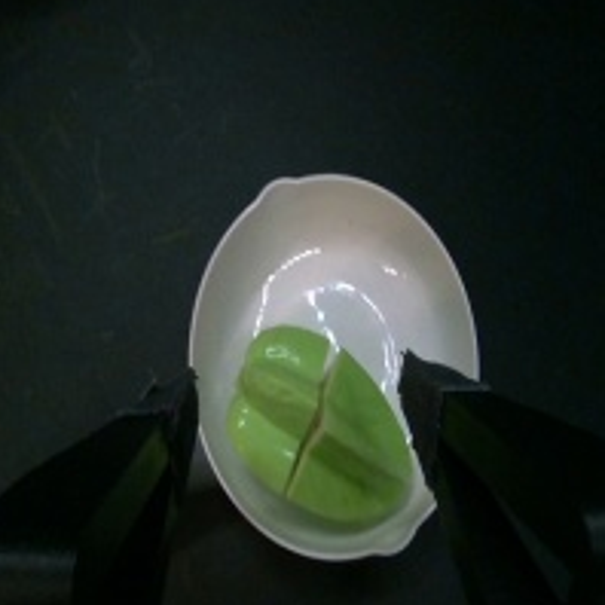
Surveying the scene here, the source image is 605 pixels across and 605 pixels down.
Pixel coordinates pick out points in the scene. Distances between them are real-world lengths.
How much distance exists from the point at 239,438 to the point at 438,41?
20.0cm

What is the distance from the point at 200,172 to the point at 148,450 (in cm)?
17.1

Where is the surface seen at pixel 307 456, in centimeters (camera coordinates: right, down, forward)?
(0.2, 4.5, 18.7)

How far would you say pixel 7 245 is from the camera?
0.780 feet

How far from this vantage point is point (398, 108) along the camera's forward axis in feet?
0.868

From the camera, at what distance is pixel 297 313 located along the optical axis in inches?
9.19

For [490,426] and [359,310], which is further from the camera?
[359,310]

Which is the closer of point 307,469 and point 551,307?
point 307,469

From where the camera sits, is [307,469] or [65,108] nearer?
[307,469]

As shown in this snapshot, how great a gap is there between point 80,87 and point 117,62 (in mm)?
23

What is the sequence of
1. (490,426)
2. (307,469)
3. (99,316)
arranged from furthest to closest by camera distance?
(99,316) → (307,469) → (490,426)

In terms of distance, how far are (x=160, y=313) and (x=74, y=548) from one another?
169mm

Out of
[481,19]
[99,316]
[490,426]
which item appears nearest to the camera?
[490,426]

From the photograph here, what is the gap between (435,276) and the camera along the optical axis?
22.6 centimetres

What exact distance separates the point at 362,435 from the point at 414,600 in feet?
0.219

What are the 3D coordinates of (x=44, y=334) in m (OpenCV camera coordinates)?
(-0.127, 0.012, 0.228)

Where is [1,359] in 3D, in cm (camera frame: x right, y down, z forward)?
(-14.7, 2.1, 22.4)

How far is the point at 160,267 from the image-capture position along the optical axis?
0.780 feet

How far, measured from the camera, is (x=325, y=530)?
192 mm

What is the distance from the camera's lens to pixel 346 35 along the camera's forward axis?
274 mm

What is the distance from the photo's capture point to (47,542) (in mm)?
70

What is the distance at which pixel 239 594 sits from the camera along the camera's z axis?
205 mm

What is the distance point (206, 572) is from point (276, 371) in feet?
0.255
